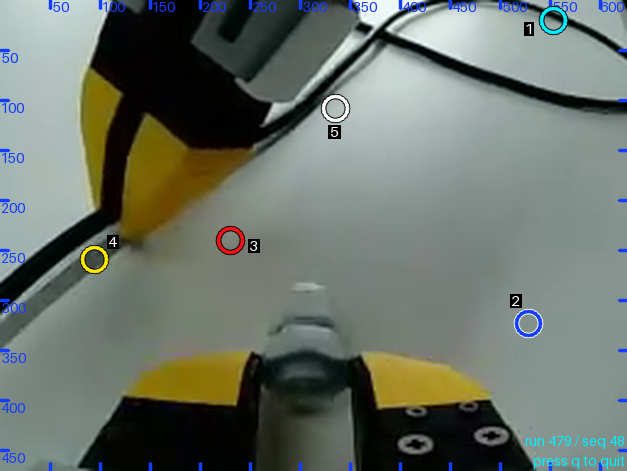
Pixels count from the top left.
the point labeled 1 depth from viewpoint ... 41.8 cm
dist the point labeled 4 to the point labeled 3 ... 4.5 cm
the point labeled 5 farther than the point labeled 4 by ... 8.6 cm
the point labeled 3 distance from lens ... 16.9 cm
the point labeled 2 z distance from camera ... 16.4 cm
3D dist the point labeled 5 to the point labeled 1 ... 31.3 cm
